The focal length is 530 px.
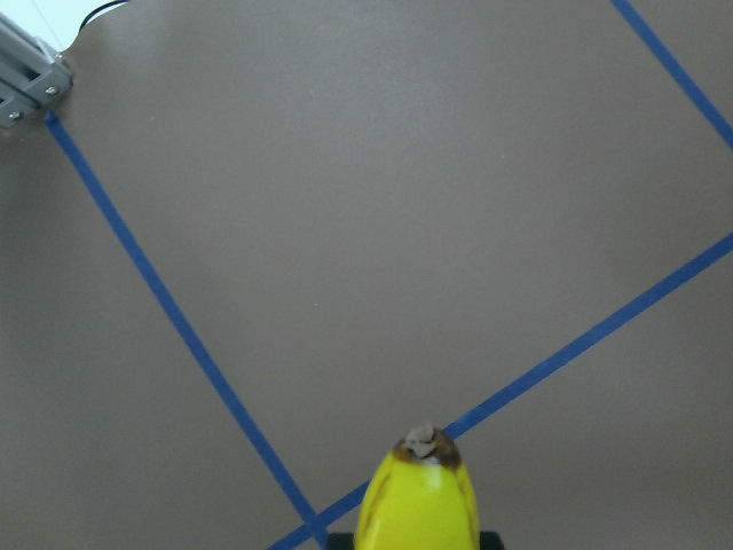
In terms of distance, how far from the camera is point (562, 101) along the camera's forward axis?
1.251ft

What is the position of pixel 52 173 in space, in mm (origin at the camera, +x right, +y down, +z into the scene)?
(-240, -76, 401)

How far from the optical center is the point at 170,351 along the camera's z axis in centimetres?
38.2

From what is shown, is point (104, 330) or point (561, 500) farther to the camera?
point (104, 330)

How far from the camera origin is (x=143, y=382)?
38.0 cm

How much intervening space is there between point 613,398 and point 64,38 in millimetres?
591

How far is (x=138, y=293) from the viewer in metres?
0.388

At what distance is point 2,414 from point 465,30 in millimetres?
442

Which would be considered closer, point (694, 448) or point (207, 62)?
point (694, 448)

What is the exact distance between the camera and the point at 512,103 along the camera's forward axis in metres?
0.384

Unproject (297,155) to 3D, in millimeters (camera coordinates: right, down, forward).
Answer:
(-52, -87, 390)

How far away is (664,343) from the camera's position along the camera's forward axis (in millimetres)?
359

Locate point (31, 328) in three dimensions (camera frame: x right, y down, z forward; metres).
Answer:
(-0.248, 0.041, 0.390)

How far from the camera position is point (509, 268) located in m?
0.371

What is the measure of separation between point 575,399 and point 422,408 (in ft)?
0.342

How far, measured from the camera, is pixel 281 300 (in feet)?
1.246

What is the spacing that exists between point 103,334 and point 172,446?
0.315 ft

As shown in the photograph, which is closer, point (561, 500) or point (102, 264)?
point (561, 500)

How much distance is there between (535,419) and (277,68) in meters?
0.315

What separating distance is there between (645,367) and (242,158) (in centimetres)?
32.1

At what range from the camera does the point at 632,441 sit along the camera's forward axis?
354 millimetres
